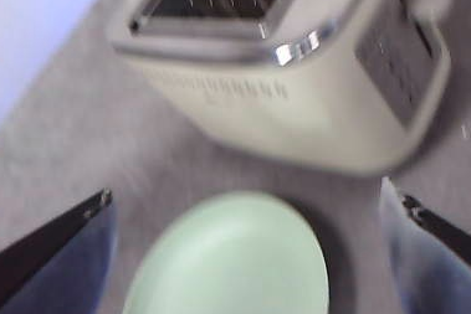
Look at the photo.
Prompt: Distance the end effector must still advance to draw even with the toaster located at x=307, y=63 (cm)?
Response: Around 23.3 centimeters

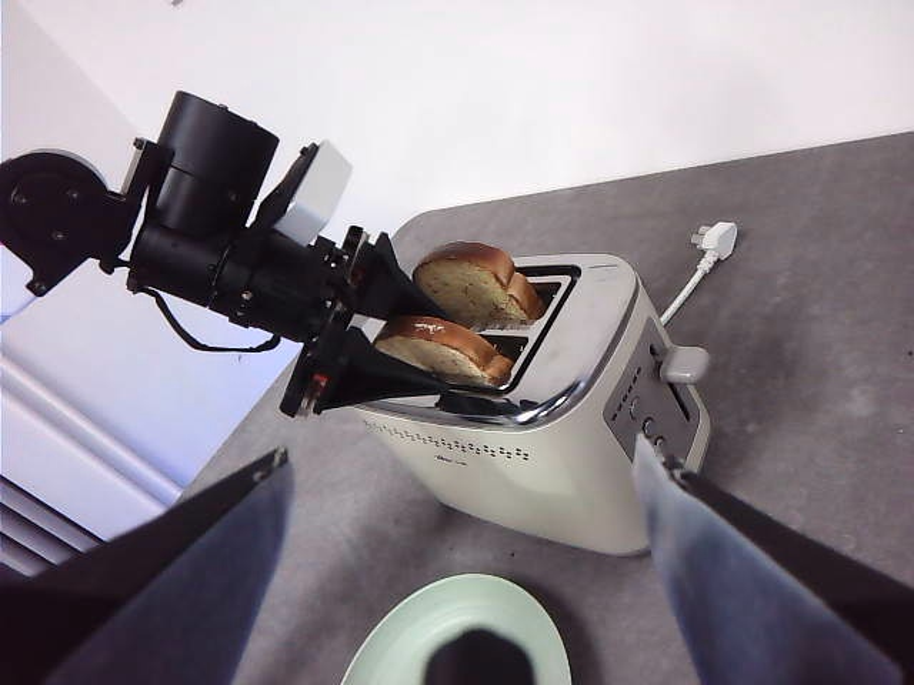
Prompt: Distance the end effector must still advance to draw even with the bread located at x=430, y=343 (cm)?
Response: Around 27.5 centimeters

